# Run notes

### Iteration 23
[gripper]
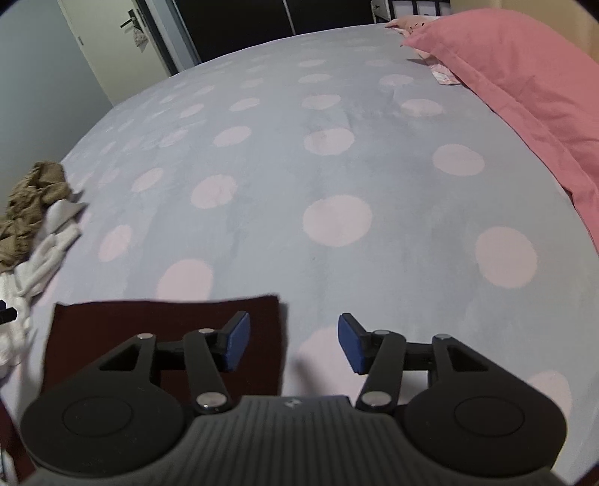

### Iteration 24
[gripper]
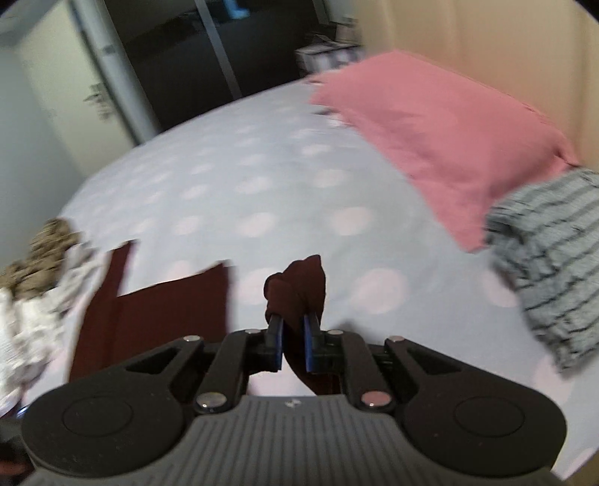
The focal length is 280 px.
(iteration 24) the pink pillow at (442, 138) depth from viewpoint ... 0.413 meters
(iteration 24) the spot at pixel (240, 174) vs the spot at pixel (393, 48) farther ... the spot at pixel (393, 48)
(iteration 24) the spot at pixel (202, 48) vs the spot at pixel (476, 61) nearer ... the spot at pixel (476, 61)
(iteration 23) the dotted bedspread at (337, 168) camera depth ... 0.330 meters
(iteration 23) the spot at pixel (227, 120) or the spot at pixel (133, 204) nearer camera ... the spot at pixel (133, 204)
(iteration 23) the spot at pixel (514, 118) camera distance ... 0.300 meters
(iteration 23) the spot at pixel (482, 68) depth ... 0.347 meters
